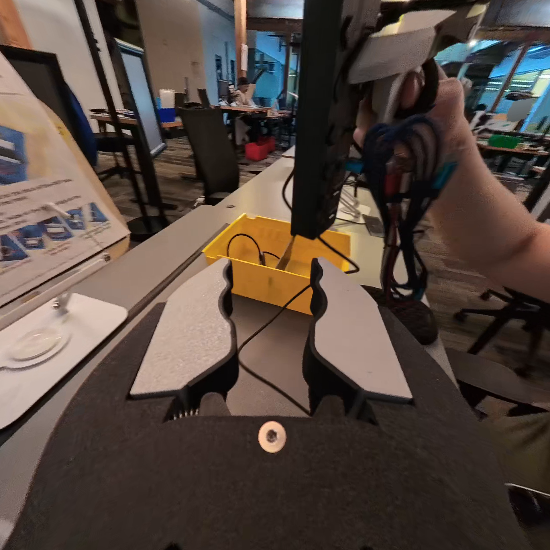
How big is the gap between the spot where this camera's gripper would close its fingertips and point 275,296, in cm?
33.4

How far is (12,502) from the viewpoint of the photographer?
0.780 ft

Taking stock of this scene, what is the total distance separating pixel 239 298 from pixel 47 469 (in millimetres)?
458

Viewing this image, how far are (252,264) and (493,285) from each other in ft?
7.37

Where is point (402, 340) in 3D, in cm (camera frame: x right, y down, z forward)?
(4.3, 2.2, 7.7)

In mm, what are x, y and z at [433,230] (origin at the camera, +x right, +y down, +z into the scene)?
(1769, -500, 2575)

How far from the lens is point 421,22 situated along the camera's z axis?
0.437ft

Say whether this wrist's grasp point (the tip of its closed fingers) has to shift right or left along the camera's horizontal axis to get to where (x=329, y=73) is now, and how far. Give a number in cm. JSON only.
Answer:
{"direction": "right", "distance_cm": 2.9}

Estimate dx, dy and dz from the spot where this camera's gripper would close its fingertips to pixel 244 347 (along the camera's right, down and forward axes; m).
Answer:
(-0.053, 0.136, 0.261)

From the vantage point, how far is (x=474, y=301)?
1648 mm

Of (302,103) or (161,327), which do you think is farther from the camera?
(302,103)

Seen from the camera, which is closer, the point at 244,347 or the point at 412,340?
the point at 412,340

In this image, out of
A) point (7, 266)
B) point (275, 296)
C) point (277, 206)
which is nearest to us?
point (7, 266)

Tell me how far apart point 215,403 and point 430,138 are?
151 millimetres

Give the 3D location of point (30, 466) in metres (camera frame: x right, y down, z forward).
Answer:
(-0.276, 0.217, 0.261)

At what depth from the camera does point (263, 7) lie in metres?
4.81

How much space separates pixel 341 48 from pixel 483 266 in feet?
1.21

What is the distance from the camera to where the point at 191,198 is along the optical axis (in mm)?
2808

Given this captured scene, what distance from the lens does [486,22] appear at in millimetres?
4124

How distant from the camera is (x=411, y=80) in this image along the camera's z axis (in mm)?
154

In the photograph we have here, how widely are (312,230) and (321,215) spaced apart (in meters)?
0.01

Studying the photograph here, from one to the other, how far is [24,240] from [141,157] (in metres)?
2.45

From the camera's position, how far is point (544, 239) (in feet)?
0.97

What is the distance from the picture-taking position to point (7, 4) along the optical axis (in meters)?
1.71

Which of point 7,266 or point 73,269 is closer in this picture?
point 7,266

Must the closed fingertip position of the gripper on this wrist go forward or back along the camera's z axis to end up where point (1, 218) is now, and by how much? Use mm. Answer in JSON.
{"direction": "forward", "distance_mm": 119}

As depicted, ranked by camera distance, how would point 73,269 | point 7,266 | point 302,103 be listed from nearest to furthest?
point 302,103
point 7,266
point 73,269
